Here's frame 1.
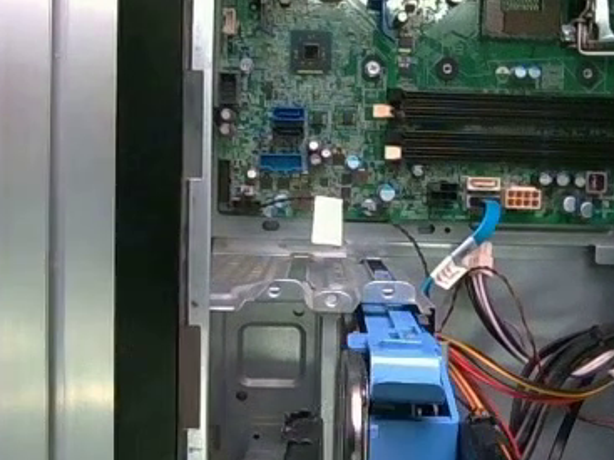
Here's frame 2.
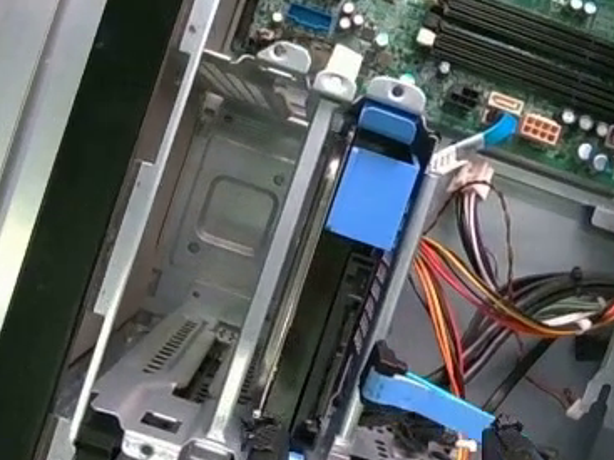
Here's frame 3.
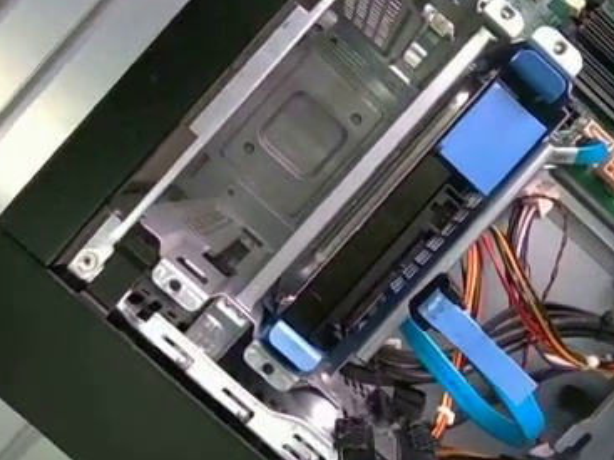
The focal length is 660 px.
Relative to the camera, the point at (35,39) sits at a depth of 347 millimeters.
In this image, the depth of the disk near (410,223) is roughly 197 millimeters.
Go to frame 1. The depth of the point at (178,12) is 192 millimeters.
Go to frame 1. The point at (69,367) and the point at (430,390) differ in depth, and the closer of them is the point at (430,390).
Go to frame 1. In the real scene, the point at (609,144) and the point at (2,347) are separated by 353 millimeters, point to point.
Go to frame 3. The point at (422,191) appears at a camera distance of 197 millimeters.
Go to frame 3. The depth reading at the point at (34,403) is 184 millimeters.
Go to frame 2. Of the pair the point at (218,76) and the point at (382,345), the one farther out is the point at (218,76).
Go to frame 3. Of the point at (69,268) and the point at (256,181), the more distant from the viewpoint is the point at (256,181).
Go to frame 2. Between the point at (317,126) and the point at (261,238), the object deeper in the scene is the point at (261,238).
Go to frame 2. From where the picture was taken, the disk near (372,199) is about 197 millimeters away.
